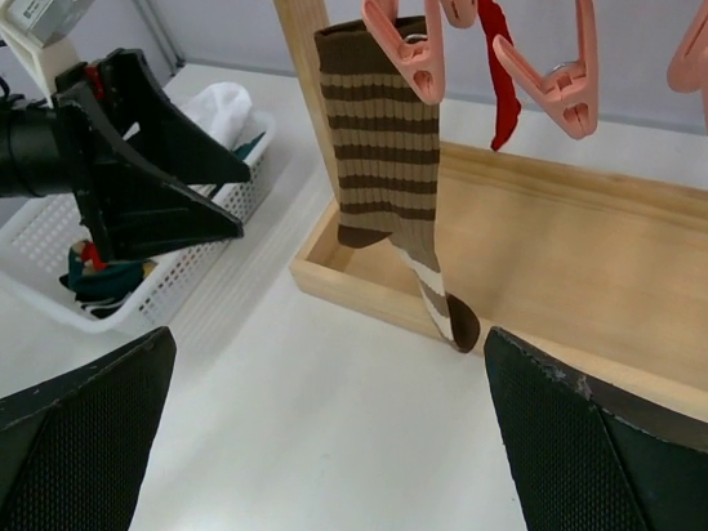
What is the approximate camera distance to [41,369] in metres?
0.61

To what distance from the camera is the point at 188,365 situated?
22.70 inches

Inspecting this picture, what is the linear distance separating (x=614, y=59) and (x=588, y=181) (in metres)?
0.19

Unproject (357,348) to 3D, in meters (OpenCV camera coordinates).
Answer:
(0.004, 0.090, 0.548)

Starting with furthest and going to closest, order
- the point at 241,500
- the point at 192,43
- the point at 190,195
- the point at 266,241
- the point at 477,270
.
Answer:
the point at 192,43, the point at 266,241, the point at 477,270, the point at 241,500, the point at 190,195

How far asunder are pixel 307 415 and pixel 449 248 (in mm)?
249

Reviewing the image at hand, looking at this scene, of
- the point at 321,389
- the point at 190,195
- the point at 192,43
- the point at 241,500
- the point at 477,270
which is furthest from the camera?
the point at 192,43

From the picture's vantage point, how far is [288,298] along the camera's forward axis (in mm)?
604

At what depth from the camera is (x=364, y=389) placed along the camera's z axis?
1.702 feet

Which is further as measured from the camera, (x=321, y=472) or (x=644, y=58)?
(x=644, y=58)

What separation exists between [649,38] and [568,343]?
0.38 meters

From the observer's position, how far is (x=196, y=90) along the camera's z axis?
0.92 m

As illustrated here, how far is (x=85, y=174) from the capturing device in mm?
271

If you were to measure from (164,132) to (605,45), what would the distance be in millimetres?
539

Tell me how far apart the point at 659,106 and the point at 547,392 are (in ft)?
2.23

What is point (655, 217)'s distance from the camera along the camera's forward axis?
555mm

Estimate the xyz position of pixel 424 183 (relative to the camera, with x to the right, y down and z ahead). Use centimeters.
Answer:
(4.7, -5.4, 33.5)

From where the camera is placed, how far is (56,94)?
0.27m

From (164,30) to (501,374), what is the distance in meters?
1.05

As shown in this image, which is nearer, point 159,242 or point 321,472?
point 159,242

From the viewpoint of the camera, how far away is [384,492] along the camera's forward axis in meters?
0.46

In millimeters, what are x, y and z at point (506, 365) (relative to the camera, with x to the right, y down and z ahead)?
(40, 26, 134)
